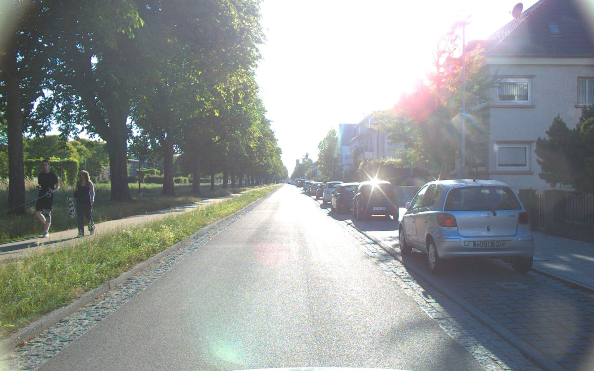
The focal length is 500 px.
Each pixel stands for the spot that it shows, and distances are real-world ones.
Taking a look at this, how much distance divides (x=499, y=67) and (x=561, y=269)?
59.7ft

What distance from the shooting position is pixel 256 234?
1370 cm

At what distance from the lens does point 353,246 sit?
11.7 metres

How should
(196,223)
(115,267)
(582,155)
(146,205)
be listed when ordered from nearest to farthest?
(115,267), (582,155), (196,223), (146,205)

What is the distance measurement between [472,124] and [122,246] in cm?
1719

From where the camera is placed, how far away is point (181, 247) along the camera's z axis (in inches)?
452

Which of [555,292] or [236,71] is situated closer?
[555,292]

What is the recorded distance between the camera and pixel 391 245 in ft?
38.2

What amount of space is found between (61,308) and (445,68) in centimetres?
2248

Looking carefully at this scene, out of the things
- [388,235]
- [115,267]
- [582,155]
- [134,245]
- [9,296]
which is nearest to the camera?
[9,296]

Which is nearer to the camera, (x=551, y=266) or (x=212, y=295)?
(x=212, y=295)

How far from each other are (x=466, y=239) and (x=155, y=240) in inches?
263

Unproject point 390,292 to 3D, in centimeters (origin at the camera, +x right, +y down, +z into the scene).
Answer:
(125, 148, 701)

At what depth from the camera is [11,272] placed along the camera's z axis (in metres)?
6.72

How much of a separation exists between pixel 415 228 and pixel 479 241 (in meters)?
2.11

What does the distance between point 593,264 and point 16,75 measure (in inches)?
627

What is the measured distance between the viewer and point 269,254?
10303 millimetres

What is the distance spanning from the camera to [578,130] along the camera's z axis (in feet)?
39.1

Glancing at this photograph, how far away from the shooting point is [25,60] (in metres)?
16.0

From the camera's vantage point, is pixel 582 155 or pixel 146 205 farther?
pixel 146 205

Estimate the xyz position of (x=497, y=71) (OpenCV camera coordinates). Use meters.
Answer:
(8.76, -4.73, 22.39)

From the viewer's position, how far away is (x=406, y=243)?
34.8 feet

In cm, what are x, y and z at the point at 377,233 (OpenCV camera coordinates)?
(213, 137, 1414)
